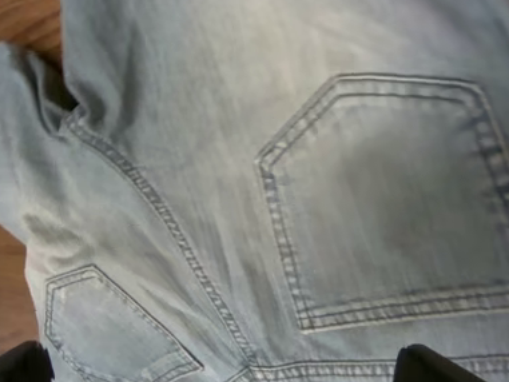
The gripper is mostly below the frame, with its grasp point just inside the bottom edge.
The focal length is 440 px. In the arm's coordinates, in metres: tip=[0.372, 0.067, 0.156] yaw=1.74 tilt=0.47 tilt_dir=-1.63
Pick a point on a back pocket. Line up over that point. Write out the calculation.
Back pocket: at (406, 203)
Spot straight below the gripper: (360, 186)
Gap right in the image ≈ 0.024 m
Gap up in the image ≈ -0.006 m
Image right, in the arm's axes = (cos(yaw), sin(yaw)) = (cos(1.74), sin(1.74)) = (-0.168, 0.986)
Image up, in the arm's axes = (-sin(yaw), cos(yaw)) = (-0.986, -0.168)
Move = gap right × image right + gap up × image up = 0.024 × (-0.168, 0.986) + (-0.006) × (-0.986, -0.168) = (0.002, 0.025) m
Goal = tip + move = (0.372, 0.067) + (0.002, 0.025) = (0.374, 0.092) m
Distance to move = √(0.002² + 0.025²) = 0.025 m
Lined up to begin with (within 0.02 m)? 0.025 ≥ 0.02, so no
